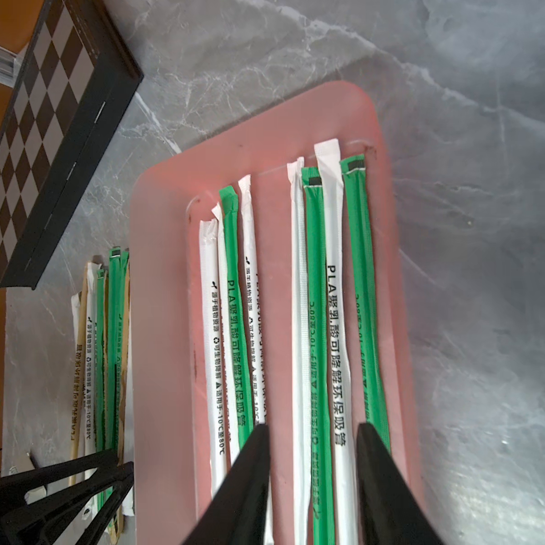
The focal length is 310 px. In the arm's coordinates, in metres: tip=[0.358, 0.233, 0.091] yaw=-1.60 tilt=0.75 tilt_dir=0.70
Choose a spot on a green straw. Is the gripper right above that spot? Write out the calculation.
Green straw: at (317, 280)
Going straight down, the gripper lands at: (391, 381)
Offset right in the picture ≈ -0.040 m
Offset up in the picture ≈ 0.049 m
Picture right, in the arm's axes = (cos(yaw), sin(yaw)) = (cos(-1.60), sin(-1.60)) = (-0.029, -1.000)
Picture up, in the arm's axes = (-sin(yaw), cos(yaw)) = (1.000, -0.029)
Move = offset right × picture right + offset up × picture up = -0.040 × (-0.029, -1.000) + 0.049 × (1.000, -0.029) = (0.050, 0.039) m
New position = tip + move = (0.358, 0.233) + (0.050, 0.039) = (0.408, 0.272) m
Length of the move = √(0.050² + 0.039²) = 0.063 m
Lined up (within 0.02 m)? 0.063 ≥ 0.02, so no
